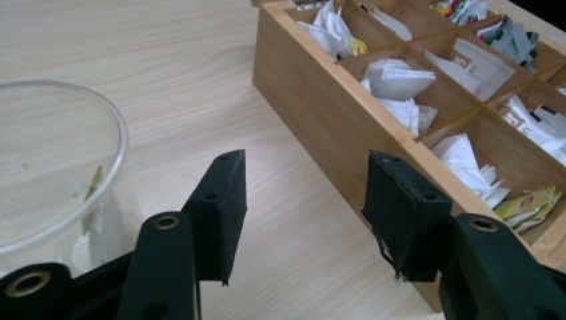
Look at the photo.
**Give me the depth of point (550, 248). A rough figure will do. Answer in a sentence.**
Point (550, 248) sits about 0.13m away.

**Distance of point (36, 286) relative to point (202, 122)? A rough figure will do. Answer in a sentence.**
My estimate is 0.19m.

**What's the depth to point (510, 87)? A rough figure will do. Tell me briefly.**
Approximately 0.22m.

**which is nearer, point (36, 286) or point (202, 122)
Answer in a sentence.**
The closer one is point (36, 286).

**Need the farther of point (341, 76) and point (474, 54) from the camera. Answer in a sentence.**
The farther one is point (474, 54).

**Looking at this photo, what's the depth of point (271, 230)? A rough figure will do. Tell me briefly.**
Approximately 0.19m.

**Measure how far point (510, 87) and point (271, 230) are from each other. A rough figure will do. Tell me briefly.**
Somewhere around 0.21m.

